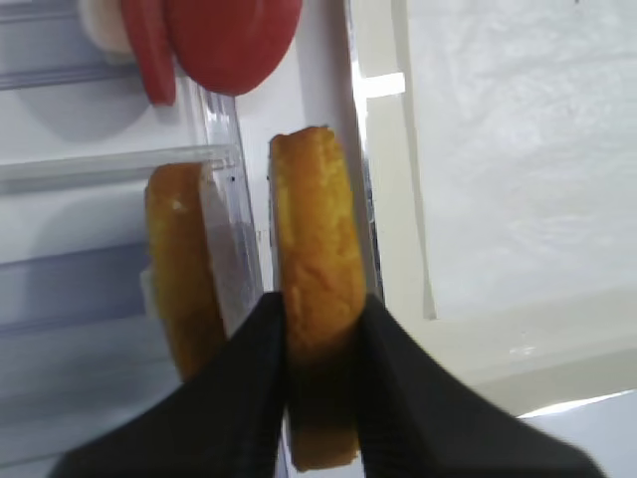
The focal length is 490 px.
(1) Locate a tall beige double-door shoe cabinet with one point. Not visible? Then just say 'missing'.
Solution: missing
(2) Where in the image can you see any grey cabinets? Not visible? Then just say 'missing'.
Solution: missing
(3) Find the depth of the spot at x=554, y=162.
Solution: I'd estimate 262 millimetres.
